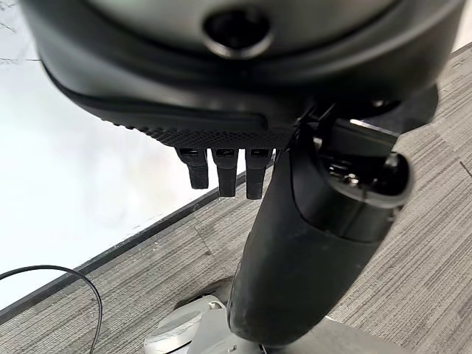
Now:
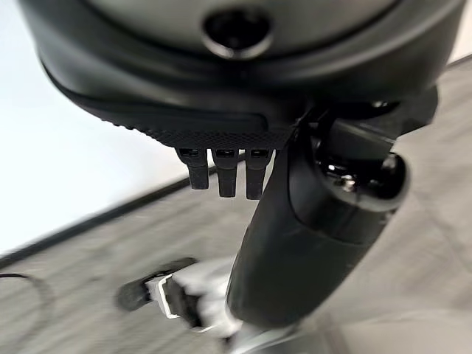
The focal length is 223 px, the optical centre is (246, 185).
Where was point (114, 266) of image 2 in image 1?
[204, 251]
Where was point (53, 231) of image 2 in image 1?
[150, 222]
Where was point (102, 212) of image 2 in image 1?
[189, 202]
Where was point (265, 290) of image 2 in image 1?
on the gripper
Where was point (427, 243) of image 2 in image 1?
[458, 212]
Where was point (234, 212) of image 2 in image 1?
hidden
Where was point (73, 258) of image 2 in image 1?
[166, 246]
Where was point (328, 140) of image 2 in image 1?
on the gripper
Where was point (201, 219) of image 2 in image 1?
hidden
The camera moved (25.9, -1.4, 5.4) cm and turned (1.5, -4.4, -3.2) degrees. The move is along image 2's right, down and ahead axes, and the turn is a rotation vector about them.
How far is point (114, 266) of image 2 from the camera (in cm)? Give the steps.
Same point in image 1: (204, 251)
Lens distortion: small
Corrected for the turn = (204, 251) rotated by (-1.5, 4.4, 3.2) degrees = (217, 255)
Disparity in x = 217 - 114 = 103 px
Pixels from centre = 217 - 246 = -29 px
Depth = (focal length * move right - pixels from centre * move ahead) / disparity = (223 * 25.9 - (-29) * 5.4) / 103 = (5775.7 - (-156.6)) / 103 = 5932.3 / 103 = 57.6 cm
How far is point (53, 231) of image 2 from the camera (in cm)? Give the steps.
Same point in image 1: (150, 222)
Lens distortion: small
Corrected for the turn = (150, 222) rotated by (-1.5, 4.4, 3.2) degrees = (167, 222)
Disparity in x = 167 - 53 = 114 px
Pixels from centre = 167 - 246 = -79 px
Depth = (focal length * move right - pixels from centre * move ahead) / disparity = (223 * 25.9 - (-79) * 5.4) / 114 = (5775.7 - (-426.6)) / 114 = 6202.3 / 114 = 54.4 cm
